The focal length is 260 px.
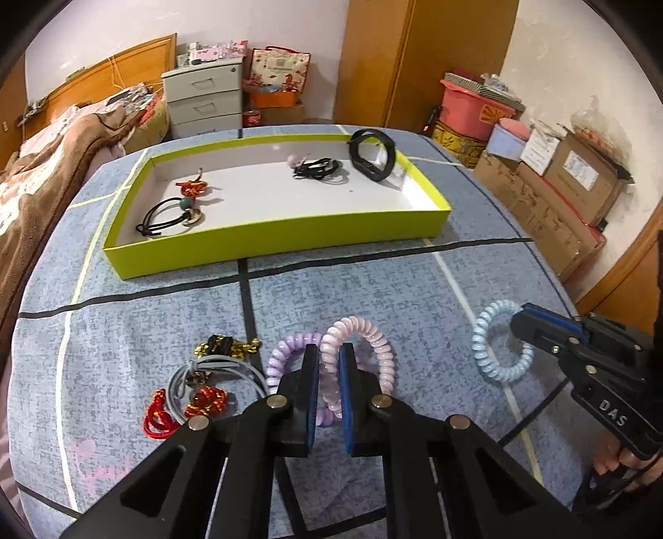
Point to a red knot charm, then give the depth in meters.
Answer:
[195, 189], 0.207 meters

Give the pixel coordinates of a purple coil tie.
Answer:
(284, 359)

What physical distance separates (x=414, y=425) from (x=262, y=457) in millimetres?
45

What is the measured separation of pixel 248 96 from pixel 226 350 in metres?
1.547

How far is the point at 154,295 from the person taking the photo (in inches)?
5.86

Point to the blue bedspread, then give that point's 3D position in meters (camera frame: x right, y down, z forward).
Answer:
[373, 282], at (0.032, -0.002, 0.177)

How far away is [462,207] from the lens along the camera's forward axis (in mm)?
259

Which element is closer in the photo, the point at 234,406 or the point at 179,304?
the point at 234,406

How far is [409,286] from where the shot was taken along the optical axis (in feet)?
0.591

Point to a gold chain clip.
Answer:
(226, 346)

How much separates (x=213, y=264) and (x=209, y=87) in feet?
4.038

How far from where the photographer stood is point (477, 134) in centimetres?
79.4

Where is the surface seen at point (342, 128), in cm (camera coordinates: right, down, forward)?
(2.4, -24.9, 35.0)

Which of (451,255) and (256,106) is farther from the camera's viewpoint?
(256,106)

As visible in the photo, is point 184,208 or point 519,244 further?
point 519,244

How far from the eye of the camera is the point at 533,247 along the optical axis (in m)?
0.241

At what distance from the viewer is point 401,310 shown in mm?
167

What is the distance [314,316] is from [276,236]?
0.059 meters

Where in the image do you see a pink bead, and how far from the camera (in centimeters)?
[293, 160], 24.8 centimeters

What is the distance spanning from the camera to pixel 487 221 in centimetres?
25.2

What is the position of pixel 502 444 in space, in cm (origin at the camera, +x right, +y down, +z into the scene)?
(11.3, 10.3, 11.2)

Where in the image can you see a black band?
(375, 156)

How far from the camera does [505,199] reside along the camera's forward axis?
55.2cm
